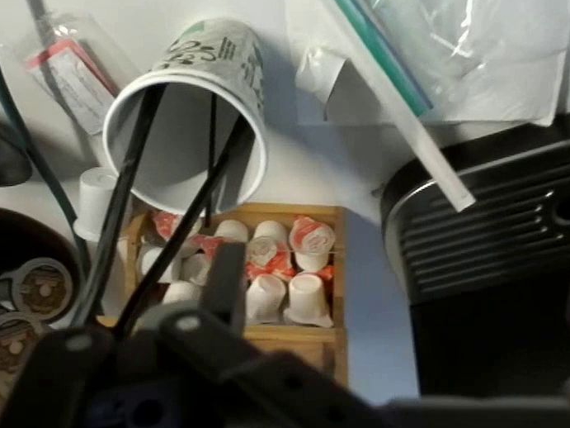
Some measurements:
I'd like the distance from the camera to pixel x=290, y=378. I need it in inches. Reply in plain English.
The camera sees pixel x=290, y=378 at a depth of 3.7 in.
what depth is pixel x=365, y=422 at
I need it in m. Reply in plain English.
From the lens, pixel x=365, y=422 is about 0.084 m away.
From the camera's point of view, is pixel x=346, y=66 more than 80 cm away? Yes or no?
No.
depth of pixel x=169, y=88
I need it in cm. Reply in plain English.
The depth of pixel x=169, y=88 is 38.2 cm.
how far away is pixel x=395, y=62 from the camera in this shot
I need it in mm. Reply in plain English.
The range from the camera to pixel x=395, y=62 is 397 mm.
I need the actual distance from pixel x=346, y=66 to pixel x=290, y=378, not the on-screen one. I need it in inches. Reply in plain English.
Pixel x=346, y=66 and pixel x=290, y=378 are 13.7 in apart.
